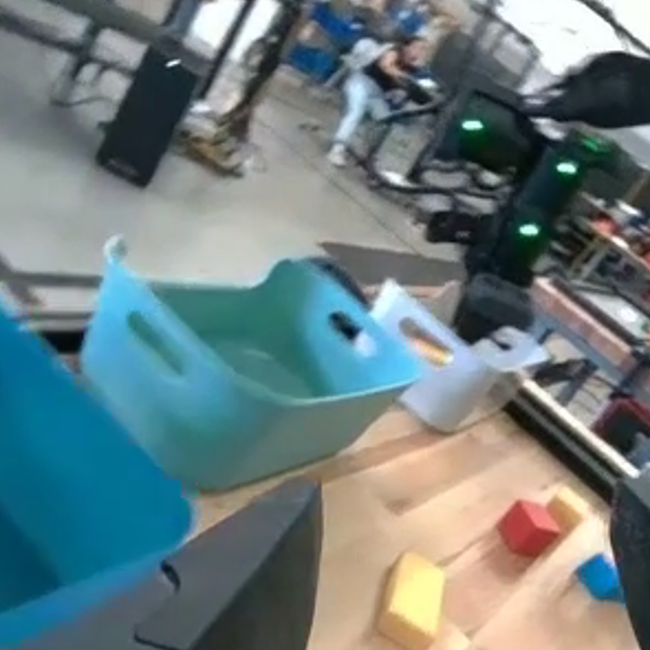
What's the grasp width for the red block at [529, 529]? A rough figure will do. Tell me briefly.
Somewhere near 4 cm.
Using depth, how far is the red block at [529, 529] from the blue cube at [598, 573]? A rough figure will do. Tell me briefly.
Straight line: 8 cm.
